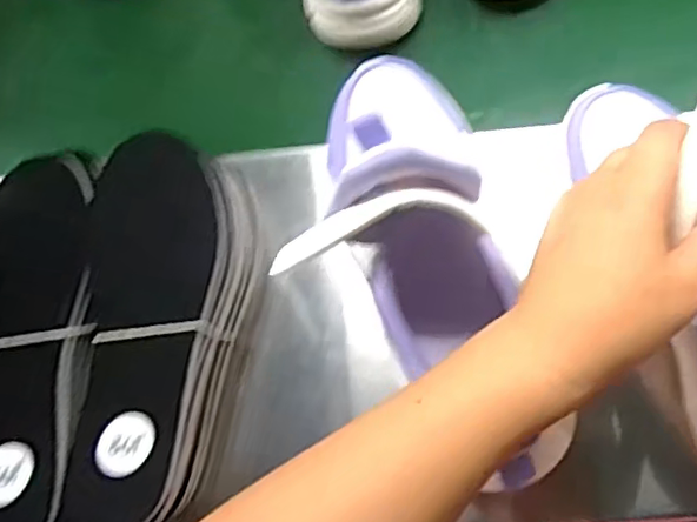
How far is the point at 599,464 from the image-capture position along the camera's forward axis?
1.672ft

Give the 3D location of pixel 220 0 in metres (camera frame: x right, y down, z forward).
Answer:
(-0.095, -0.206, 0.560)

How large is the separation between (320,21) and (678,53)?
0.869 ft

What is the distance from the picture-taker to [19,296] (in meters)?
0.442

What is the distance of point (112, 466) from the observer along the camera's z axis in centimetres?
39.6

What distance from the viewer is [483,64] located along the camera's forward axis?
0.480m

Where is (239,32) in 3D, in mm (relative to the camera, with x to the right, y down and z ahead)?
(-79, -178, 551)

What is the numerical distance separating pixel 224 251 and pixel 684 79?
34.4 centimetres

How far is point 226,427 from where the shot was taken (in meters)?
0.451

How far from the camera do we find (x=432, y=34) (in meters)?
0.488

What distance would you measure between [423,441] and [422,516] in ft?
0.080

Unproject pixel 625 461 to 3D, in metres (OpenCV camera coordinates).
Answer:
(0.204, 0.145, 0.505)

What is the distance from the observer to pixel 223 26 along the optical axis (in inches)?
21.84

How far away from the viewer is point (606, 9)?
48.0 centimetres

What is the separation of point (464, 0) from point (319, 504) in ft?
1.216

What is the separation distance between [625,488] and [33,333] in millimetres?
392

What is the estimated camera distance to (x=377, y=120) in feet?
1.027

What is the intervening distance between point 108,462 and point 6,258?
0.139 metres
